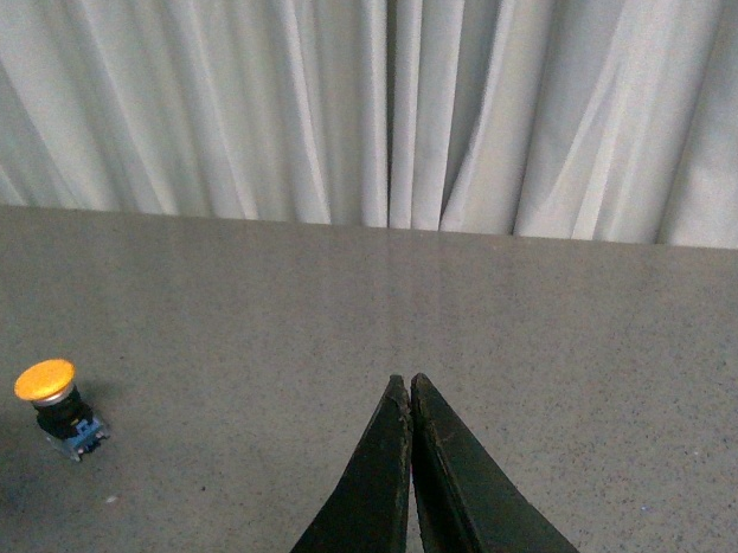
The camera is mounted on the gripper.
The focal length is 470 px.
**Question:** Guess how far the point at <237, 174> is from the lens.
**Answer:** It's about 0.69 m away.

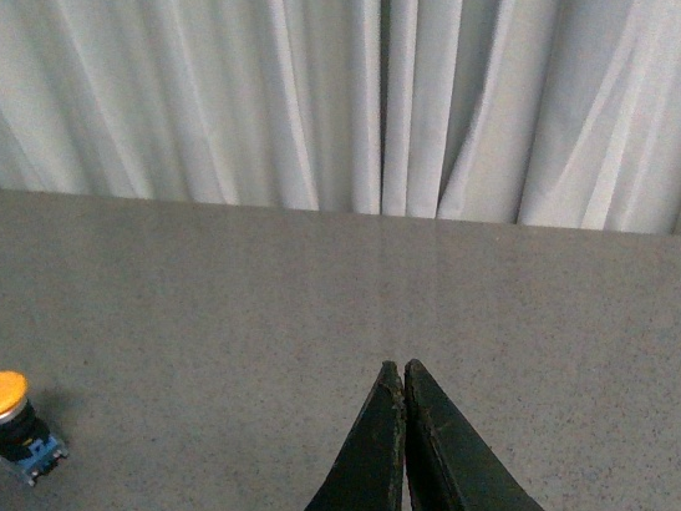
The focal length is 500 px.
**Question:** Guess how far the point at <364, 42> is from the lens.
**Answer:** It's about 0.53 m away.

